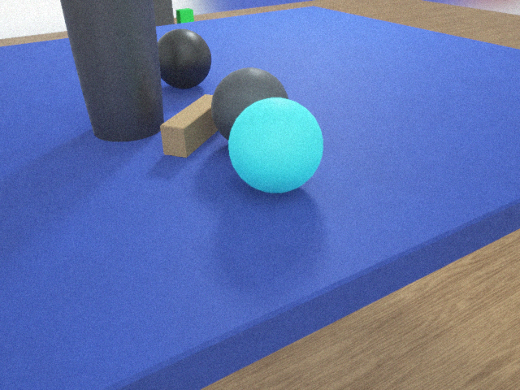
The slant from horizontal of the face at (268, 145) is 63 deg.
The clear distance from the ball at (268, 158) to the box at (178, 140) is 5.7 cm.
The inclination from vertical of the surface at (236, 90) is 43 deg.
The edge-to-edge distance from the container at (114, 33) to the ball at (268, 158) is 11.6 cm.
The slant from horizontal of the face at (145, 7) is 89 deg.
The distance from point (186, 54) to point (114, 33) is 14.3 cm.
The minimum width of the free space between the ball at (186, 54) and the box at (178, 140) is 8.1 cm.
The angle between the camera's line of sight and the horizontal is 30 deg.
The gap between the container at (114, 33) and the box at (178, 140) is 2.9 cm.
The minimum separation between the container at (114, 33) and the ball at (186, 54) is 6.0 cm.
